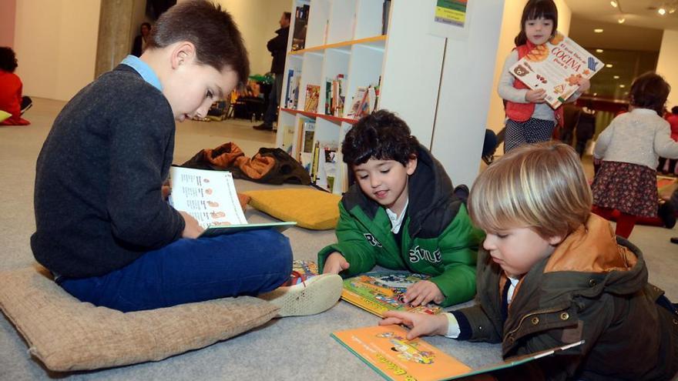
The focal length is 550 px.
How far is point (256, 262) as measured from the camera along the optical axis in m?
1.34

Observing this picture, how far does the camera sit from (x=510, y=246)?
1188 millimetres

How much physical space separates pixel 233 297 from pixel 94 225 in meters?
0.38

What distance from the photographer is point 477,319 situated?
1443 mm

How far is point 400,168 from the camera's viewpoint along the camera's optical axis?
181 cm

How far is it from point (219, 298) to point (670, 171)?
315 inches

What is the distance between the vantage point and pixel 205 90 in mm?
1273

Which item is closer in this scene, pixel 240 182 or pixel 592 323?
pixel 592 323

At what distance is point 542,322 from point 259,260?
25.8 inches

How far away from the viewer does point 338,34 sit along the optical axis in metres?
4.03

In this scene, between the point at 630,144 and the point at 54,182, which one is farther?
the point at 630,144

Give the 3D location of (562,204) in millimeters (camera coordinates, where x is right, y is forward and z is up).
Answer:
(459, 1133, -29)

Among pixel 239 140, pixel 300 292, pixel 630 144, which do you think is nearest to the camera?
pixel 300 292

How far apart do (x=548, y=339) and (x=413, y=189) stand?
2.59 ft

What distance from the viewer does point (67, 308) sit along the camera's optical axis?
1.17 meters

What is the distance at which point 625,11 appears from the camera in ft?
31.0

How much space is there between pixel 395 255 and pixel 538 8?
162 cm

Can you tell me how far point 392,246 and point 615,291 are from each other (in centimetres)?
88

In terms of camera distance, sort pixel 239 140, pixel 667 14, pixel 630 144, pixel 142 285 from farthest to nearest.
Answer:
pixel 667 14 > pixel 239 140 > pixel 630 144 > pixel 142 285

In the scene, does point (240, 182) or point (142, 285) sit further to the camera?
point (240, 182)

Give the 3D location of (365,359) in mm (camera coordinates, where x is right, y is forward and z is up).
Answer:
(61, 1271, -390)

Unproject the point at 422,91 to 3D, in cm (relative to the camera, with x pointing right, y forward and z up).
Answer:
(48, 313, 56)

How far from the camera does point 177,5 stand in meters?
1.28
